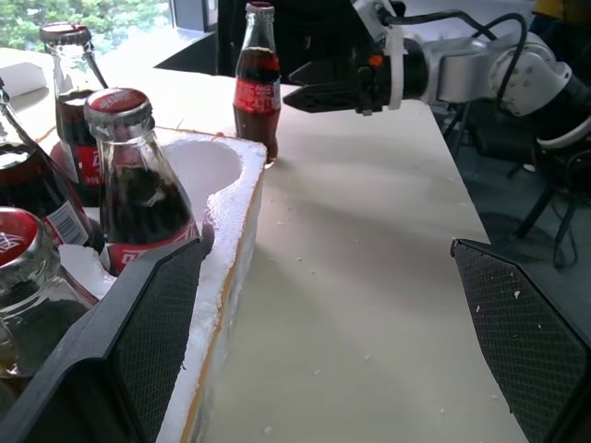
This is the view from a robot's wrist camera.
pixel (365, 21) vs pixel (14, 294) nearer = Pixel (14, 294)
how much farther pixel (238, 105) is than pixel (165, 342) = 32.0 centimeters
viewer distance to pixel (182, 110) = 52.7 centimeters
